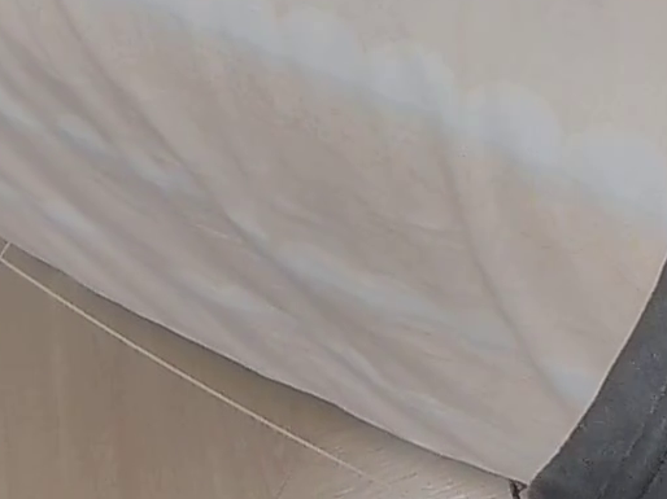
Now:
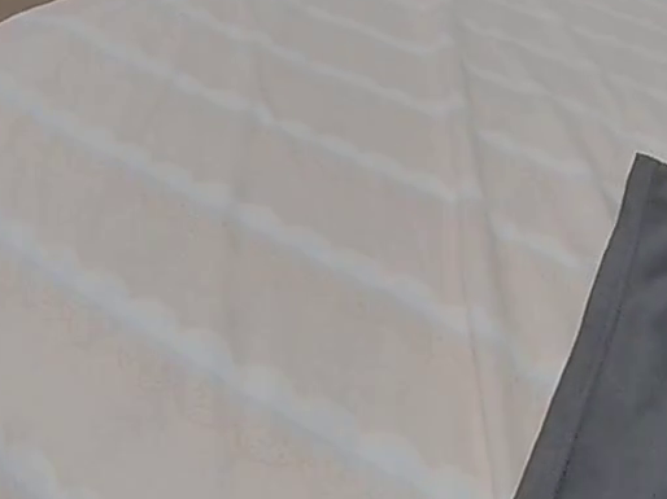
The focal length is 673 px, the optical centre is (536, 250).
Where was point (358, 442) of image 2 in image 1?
out of view
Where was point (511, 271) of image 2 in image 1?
out of view
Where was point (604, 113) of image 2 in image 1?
out of view
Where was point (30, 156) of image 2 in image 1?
out of view
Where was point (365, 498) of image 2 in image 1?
out of view
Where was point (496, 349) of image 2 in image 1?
out of view
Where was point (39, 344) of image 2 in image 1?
out of view
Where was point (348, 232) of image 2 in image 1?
out of view
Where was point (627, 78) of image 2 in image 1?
out of view
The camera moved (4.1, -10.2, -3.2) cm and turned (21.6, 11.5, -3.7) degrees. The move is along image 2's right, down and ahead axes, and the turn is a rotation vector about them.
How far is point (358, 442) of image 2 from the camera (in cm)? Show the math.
In image 1: out of view, so can't triangulate
Depth ≈ 24.4 cm
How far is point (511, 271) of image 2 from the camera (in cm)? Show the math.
In image 1: out of view, so can't triangulate
Depth ≈ 33.7 cm
